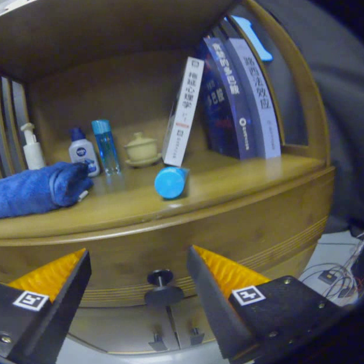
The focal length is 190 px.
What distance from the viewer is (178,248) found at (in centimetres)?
17.1

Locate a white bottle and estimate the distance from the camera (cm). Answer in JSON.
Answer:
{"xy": [82, 154], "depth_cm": 38.9}

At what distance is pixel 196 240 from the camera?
17.4cm

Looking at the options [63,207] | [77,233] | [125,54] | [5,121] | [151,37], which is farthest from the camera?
[125,54]

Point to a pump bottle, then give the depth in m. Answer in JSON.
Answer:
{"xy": [32, 148], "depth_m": 0.327}

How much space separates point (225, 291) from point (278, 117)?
317mm

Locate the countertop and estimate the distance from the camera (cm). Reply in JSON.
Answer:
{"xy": [121, 206], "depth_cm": 19.9}

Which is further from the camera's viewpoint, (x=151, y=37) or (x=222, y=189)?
(x=151, y=37)

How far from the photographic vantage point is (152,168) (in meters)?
0.38

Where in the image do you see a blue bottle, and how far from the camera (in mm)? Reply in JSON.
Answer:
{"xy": [105, 145], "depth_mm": 388}

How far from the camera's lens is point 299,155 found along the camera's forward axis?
0.27 metres

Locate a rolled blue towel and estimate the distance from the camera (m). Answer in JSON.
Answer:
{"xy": [32, 190], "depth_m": 0.185}

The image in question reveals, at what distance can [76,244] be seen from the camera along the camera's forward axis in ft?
0.48

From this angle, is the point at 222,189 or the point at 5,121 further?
the point at 5,121

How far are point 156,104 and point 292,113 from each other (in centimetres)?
59.6

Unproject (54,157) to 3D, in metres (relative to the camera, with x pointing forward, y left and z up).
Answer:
(0.433, 0.343, 0.079)

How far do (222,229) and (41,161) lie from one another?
1.343 feet

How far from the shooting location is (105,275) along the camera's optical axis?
162 millimetres

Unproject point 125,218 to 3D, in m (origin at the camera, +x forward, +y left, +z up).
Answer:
(0.168, 0.051, -0.040)

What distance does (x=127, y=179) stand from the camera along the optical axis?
326 mm

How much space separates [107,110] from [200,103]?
0.797ft

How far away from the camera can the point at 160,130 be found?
49.2 centimetres

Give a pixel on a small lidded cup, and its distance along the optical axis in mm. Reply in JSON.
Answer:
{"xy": [142, 149], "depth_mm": 387}
